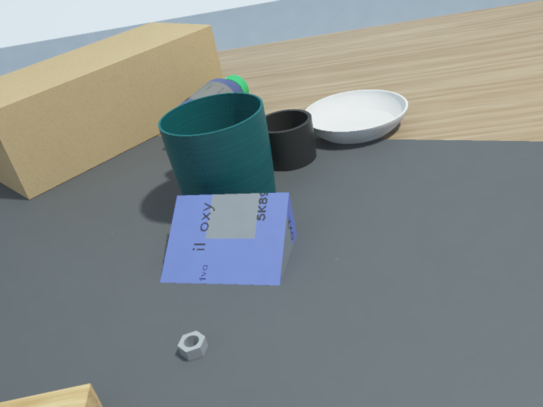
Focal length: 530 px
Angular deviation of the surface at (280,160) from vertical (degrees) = 2
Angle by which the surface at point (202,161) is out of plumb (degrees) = 2
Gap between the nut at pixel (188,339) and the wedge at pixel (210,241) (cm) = 4.5
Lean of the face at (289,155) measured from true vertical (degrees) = 1
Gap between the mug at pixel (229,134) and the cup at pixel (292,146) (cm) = 1.0
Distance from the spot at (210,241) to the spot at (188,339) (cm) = 7.5
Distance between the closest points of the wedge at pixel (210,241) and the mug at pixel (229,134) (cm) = 1.1
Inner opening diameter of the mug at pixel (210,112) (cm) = 7.2
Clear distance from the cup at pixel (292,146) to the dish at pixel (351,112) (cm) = 0.4
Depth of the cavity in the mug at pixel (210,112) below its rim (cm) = 6.7
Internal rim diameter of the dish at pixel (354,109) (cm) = 8.8
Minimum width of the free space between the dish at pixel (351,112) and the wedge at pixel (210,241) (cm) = 11.9
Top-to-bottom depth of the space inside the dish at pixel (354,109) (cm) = 1.5
